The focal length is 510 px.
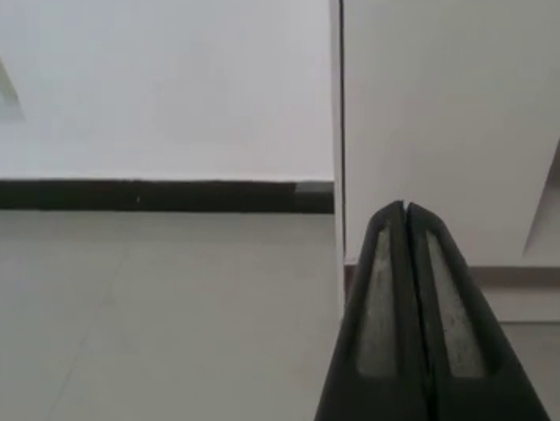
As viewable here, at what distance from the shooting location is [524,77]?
0.43 metres

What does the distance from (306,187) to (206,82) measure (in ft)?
0.69

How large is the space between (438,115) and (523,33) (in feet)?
0.32

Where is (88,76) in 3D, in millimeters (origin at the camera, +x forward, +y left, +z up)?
(752, 251, 178)

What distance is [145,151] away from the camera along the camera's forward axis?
2.680ft

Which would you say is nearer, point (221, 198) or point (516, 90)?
point (516, 90)

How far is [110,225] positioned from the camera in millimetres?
865

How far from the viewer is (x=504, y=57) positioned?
0.42 meters

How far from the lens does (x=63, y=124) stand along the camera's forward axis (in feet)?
2.64

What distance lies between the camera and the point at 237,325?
69.2cm

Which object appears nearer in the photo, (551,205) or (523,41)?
(523,41)

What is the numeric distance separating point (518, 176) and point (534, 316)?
0.24 meters

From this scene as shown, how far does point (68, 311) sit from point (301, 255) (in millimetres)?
326

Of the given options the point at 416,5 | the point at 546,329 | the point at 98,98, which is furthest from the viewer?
the point at 98,98

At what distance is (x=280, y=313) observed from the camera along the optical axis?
701 millimetres

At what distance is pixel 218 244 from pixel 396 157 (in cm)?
39.4

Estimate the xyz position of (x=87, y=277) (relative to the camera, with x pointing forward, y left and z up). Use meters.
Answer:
(0.789, 0.272, -0.097)

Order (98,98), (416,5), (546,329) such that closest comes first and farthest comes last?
(416,5) < (546,329) < (98,98)

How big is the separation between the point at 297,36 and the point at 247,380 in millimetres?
434

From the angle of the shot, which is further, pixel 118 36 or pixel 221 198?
pixel 221 198

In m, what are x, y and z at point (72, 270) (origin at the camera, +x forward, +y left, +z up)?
(0.803, 0.296, -0.089)

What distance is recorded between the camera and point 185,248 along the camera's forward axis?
811 millimetres

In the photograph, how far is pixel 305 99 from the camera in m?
0.73
